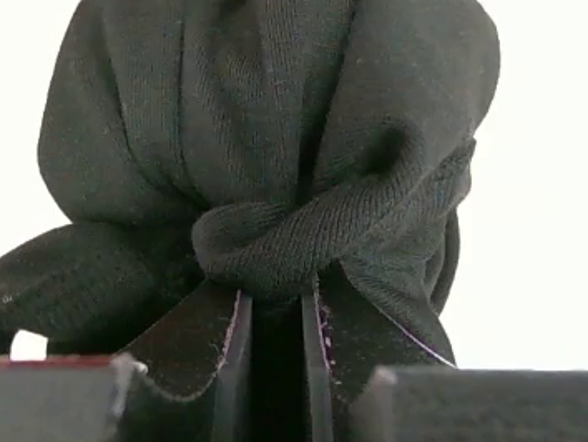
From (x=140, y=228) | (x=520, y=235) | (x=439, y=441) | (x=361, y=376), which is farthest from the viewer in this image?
(x=520, y=235)

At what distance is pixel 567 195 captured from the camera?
39.0cm

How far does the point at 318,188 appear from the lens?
11.4 centimetres

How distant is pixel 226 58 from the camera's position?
12.4 cm

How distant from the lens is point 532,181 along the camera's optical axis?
38.9 centimetres

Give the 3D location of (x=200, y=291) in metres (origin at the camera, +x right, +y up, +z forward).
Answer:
(-0.015, -0.011, 0.106)

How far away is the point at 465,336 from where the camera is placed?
1.270ft

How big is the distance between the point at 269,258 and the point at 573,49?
0.35m

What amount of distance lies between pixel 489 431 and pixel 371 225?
76 mm

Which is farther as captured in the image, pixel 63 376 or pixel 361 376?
pixel 361 376

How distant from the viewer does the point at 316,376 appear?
0.07m

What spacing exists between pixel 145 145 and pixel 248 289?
4.2 cm

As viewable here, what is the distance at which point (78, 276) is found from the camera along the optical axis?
12.3cm

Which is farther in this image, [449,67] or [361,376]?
[449,67]

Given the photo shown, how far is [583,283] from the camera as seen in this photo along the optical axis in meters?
0.39

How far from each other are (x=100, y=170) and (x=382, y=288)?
0.06 m

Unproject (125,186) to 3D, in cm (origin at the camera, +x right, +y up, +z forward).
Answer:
(-3.5, 0.7, 13.3)

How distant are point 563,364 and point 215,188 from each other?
33.2 cm

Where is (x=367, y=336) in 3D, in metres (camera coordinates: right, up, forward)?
(0.010, -0.015, 0.087)

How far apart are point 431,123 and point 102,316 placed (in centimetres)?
7.0

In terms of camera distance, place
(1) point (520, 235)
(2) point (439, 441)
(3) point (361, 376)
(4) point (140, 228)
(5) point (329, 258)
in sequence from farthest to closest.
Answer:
(1) point (520, 235) → (4) point (140, 228) → (5) point (329, 258) → (3) point (361, 376) → (2) point (439, 441)

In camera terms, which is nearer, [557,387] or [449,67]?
[557,387]

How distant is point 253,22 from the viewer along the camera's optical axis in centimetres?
12.4
